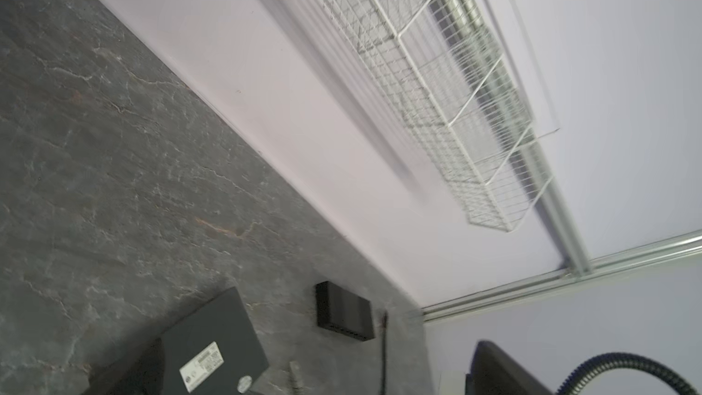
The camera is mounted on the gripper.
(1) Would you say the black switch at x=207, y=344 is less than 10cm from the gripper's fingertips?
(1) Yes (2) No
Solution: 2
